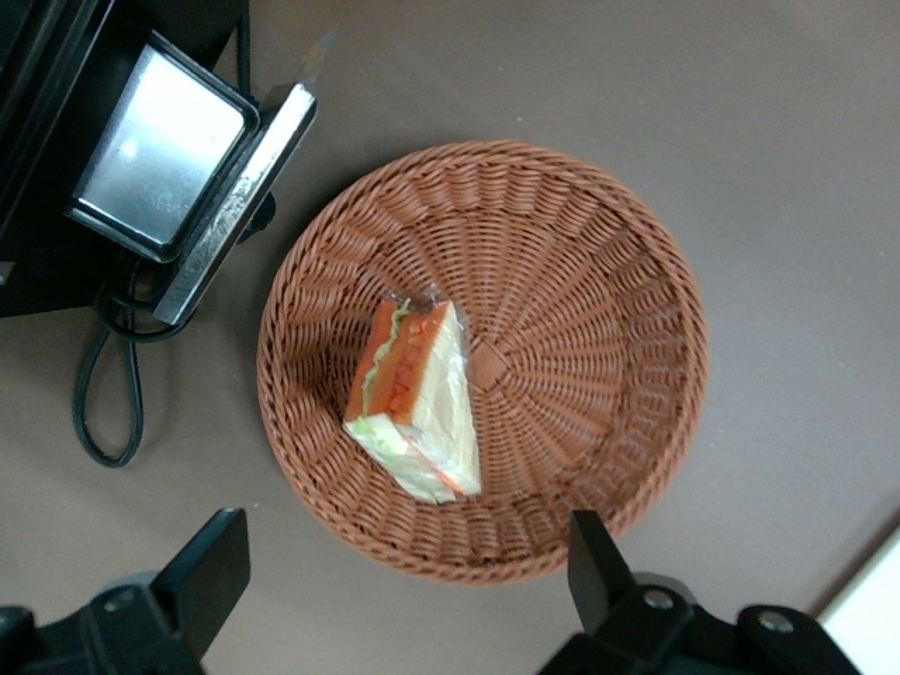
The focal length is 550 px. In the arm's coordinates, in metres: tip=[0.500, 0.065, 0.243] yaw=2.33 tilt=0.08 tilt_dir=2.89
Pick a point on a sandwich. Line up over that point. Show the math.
Sandwich: at (408, 415)
Where the gripper would land: (412, 422)
Gap right in the image ≈ -0.002 m
Gap up in the image ≈ 0.003 m
Image right, in the arm's axes = (cos(yaw), sin(yaw)) = (cos(2.33), sin(2.33)) = (-0.688, 0.725)
Image up, in the arm's axes = (-sin(yaw), cos(yaw)) = (-0.725, -0.688)
Move = gap right · image right + gap up · image up = -0.002 · (-0.688, 0.725) + 0.003 · (-0.725, -0.688) = (-0.001, -0.004) m
Target = tip + move = (0.500, 0.065) + (-0.001, -0.004) = (0.499, 0.061) m
Length of the move = √((-0.001)² + (-0.004)²) = 0.004 m
Lined up to begin with (within 0.02 m)? 0.004 < 0.02, so yes
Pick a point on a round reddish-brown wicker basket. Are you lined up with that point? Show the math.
Round reddish-brown wicker basket: at (570, 280)
Where the gripper would land: (412, 422)
Gap right in the image ≈ 0.113 m
Gap up in the image ≈ 0.069 m
Image right, in the arm's axes = (cos(yaw), sin(yaw)) = (cos(2.33), sin(2.33)) = (-0.688, 0.725)
Image up, in the arm's axes = (-sin(yaw), cos(yaw)) = (-0.725, -0.688)
Move = gap right · image right + gap up · image up = 0.113 · (-0.688, 0.725) + 0.069 · (-0.725, -0.688) = (-0.128, 0.034) m
Target = tip + move = (0.500, 0.065) + (-0.128, 0.034) = (0.372, 0.099) m
Length of the move = √((-0.128)² + 0.034²) = 0.132 m
Lined up (within 0.02 m)? 0.132 ≥ 0.02, so no
